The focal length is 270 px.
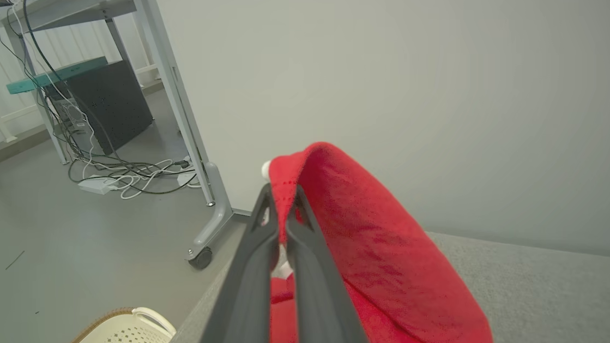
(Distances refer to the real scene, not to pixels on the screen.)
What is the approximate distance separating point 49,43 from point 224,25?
2.030m

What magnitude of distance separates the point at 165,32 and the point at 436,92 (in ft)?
1.904

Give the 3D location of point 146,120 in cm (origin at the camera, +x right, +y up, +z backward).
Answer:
(-108.2, 34.5, -173.9)

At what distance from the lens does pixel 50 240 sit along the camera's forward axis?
2.953ft

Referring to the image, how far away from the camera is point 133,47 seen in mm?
2419

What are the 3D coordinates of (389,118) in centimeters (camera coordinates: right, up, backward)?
(15.5, 9.7, -50.6)

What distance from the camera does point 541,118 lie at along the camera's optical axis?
0.419 meters

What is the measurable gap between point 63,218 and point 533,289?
1.422m

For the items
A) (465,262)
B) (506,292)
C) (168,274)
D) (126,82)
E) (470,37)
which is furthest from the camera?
(126,82)

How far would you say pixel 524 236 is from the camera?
0.525 metres

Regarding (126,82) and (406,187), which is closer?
(406,187)

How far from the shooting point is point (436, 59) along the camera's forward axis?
0.430 meters

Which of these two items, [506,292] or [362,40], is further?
[362,40]

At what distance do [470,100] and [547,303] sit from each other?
326 millimetres

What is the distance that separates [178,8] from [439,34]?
501mm

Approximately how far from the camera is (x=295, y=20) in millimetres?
475

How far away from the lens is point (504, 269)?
9.82 inches

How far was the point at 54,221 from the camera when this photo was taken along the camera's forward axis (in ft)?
3.259

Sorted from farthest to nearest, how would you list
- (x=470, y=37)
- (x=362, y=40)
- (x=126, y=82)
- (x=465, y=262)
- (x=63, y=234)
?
1. (x=126, y=82)
2. (x=63, y=234)
3. (x=362, y=40)
4. (x=470, y=37)
5. (x=465, y=262)

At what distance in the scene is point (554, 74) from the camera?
38.6cm

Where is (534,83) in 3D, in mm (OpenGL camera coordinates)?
(336, 130, -399)

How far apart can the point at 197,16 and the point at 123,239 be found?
0.759m

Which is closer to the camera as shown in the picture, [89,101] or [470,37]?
[470,37]
